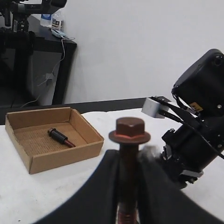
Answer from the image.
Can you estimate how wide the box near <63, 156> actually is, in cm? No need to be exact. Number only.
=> 17
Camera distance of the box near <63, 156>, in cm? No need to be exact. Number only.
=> 44
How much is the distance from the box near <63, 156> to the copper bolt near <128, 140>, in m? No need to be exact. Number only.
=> 0.37
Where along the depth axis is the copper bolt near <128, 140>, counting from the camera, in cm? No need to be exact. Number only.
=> 10
